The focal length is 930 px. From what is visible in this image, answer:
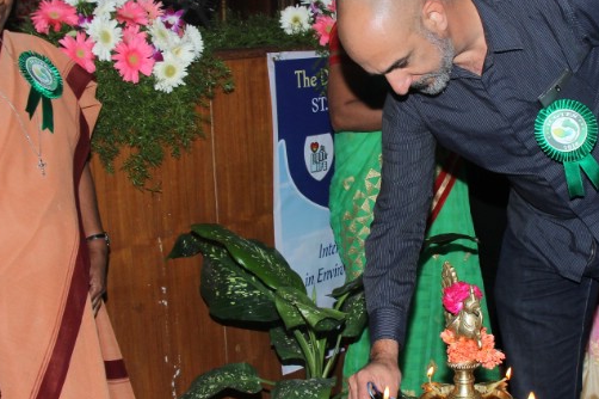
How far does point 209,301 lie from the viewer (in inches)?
119

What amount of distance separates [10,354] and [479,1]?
54.5 inches

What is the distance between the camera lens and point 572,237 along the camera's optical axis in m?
2.22

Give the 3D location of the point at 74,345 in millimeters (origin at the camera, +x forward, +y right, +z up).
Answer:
(2453, -565, -369)

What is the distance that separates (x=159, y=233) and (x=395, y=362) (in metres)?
1.45

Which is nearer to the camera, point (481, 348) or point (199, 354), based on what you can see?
point (481, 348)

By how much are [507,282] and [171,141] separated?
1291mm

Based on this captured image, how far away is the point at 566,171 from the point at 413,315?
4.26 feet

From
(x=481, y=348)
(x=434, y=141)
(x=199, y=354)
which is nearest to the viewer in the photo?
(x=481, y=348)

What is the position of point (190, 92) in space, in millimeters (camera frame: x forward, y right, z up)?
(3124, -355, 352)

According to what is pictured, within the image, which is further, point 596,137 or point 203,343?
point 203,343

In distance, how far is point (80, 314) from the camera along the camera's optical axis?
97.4 inches

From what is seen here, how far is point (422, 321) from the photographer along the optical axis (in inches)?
127

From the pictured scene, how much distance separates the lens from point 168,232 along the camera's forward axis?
3208mm

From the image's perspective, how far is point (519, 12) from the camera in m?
2.02

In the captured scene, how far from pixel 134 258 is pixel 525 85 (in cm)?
155

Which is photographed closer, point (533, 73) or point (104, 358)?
point (533, 73)

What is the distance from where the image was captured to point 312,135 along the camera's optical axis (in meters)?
3.67

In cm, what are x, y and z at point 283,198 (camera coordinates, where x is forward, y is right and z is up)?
(358, -6, 0)

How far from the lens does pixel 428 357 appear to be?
3249 mm

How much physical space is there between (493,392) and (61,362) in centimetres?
115

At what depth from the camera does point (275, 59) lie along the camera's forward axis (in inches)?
138

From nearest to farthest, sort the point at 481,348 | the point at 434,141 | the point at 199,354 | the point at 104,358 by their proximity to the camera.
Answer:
1. the point at 481,348
2. the point at 434,141
3. the point at 104,358
4. the point at 199,354
